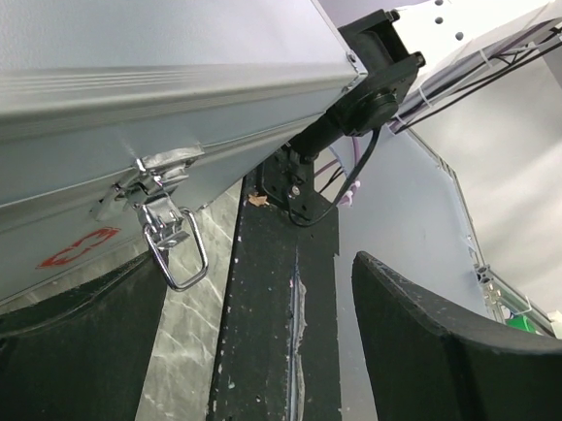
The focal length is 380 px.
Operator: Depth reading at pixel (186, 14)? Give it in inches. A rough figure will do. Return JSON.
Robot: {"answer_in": 5}
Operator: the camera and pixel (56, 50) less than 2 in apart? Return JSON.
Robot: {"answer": false}
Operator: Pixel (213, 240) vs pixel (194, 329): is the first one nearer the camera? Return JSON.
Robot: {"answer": false}
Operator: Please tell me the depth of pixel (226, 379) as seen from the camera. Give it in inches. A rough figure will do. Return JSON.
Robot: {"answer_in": 10}
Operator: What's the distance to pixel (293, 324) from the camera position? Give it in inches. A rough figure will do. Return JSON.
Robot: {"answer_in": 12}
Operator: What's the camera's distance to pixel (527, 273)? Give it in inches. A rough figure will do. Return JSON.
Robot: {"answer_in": 51}
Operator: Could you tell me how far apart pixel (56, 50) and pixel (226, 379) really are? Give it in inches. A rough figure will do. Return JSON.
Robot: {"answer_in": 9}
